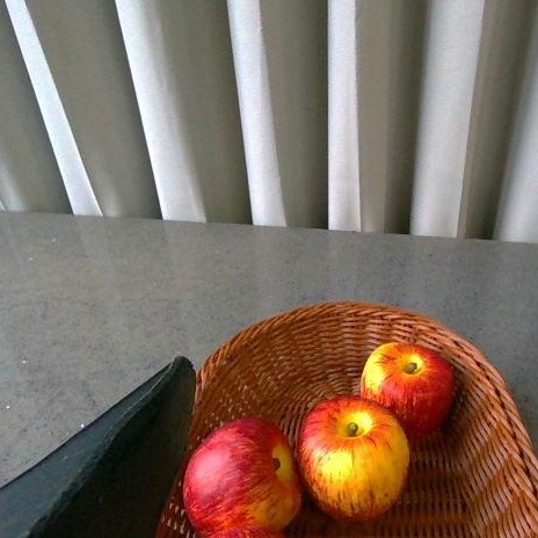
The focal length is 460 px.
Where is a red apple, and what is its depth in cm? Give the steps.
Position in the image: (241, 481)
Opposite edges: (183, 480), (295, 470)
Size in pixels = sqrt((295 - 183)^2 + (480 - 470)^2) = 112 px
Physical size ≈ 6.5 cm
Distance from the camera = focal length * physical size / size in pixels = 460 * 6.5 / 112 = 26.7 cm
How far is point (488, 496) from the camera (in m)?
0.30
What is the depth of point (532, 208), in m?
0.66
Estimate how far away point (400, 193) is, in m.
0.70
